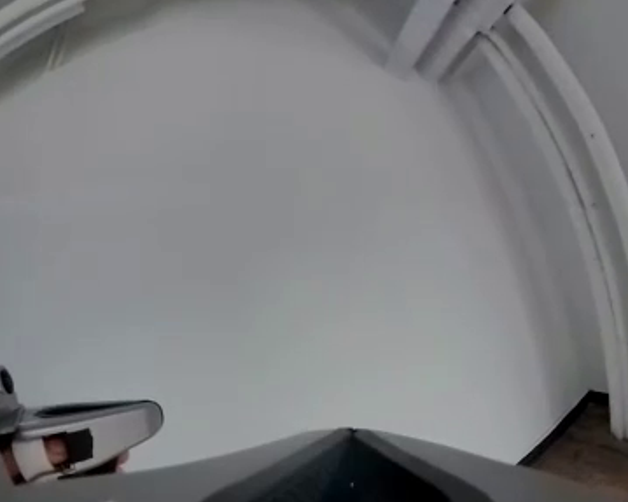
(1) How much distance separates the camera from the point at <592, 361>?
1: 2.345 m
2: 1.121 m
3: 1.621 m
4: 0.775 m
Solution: 4
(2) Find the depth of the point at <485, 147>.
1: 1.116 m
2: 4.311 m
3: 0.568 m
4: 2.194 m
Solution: 1
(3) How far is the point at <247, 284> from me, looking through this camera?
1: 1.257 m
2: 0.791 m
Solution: 2
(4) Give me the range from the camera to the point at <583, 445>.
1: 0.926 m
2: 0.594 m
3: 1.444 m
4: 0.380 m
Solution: 2
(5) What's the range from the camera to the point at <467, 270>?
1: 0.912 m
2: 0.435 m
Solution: 1
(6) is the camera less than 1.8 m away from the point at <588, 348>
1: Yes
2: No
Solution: 1
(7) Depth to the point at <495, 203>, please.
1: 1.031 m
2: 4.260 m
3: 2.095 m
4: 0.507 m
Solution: 1
